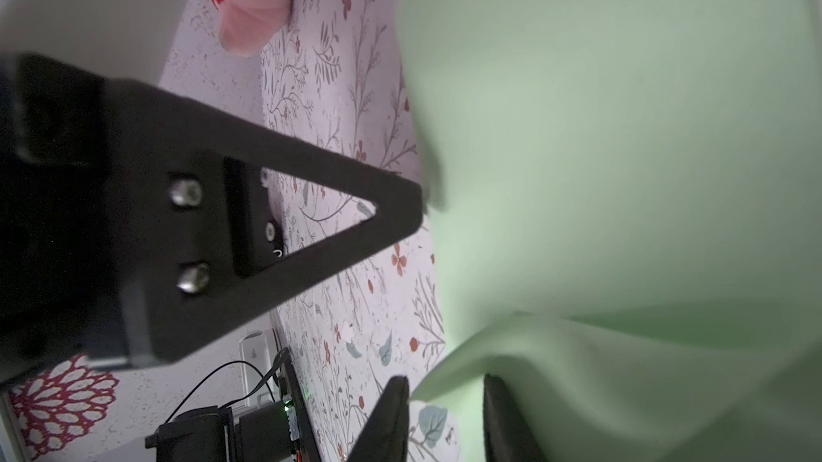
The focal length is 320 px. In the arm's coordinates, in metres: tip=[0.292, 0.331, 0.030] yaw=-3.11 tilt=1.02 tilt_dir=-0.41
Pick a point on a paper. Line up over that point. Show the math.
Paper: at (632, 137)
Going straight down, the gripper lands at: (469, 383)
Gap right in the picture ~ 0.046 m
Gap up in the picture ~ 0.067 m
Picture right, in the arm's axes = (cos(yaw), sin(yaw)) = (cos(-3.11), sin(-3.11)) = (-1.000, -0.032)
Picture up, in the arm's axes = (-sin(yaw), cos(yaw)) = (0.032, -1.000)
Move = gap right * picture right + gap up * picture up = 0.046 * (-1.000, -0.032) + 0.067 * (0.032, -1.000) = (-0.044, -0.068) m
Target = tip + move = (0.292, 0.331) + (-0.044, -0.068) = (0.248, 0.263) m
Length of the move = sqrt((-0.044)**2 + (-0.068)**2) = 0.081 m
Lined up before moving (within 0.02 m)? 0.081 >= 0.02, so no
